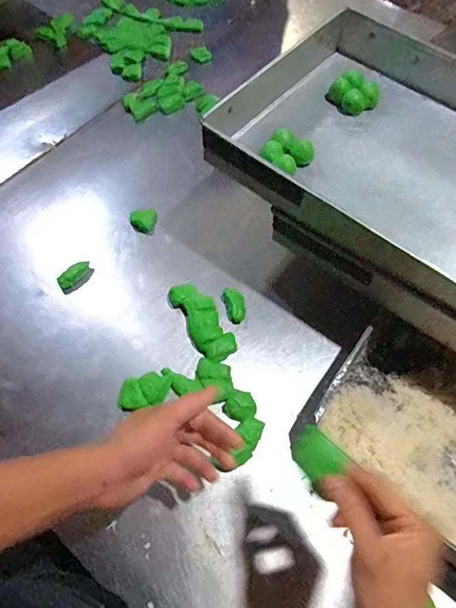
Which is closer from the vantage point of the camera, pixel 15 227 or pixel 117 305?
pixel 117 305

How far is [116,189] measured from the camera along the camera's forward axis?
78.6cm

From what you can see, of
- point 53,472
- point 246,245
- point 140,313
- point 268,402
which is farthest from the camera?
point 246,245

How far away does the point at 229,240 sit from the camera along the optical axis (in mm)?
713

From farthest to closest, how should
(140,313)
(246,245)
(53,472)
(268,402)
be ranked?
(246,245) > (140,313) > (268,402) > (53,472)

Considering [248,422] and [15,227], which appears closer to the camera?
[248,422]

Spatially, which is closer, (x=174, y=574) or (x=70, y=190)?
(x=174, y=574)

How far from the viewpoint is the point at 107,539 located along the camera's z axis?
0.482 meters

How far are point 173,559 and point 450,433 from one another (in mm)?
359

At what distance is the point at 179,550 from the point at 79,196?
1.886 feet

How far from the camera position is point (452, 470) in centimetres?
50.9

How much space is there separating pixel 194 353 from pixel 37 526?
0.301 m

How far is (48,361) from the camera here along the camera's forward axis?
0.610 metres

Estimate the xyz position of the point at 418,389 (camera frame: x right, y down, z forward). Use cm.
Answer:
(24.8, 11.2, 55.5)

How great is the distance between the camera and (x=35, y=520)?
0.330 m

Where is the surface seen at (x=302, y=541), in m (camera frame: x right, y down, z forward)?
(0.085, 0.268, 0.482)

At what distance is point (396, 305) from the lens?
20.93 inches

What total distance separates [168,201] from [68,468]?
538 millimetres

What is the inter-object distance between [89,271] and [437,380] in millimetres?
515

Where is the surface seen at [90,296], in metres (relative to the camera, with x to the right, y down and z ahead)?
(-0.208, -0.012, 0.644)

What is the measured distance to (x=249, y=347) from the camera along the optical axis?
23.61 inches

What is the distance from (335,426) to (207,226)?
15.33 inches

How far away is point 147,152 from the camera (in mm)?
827
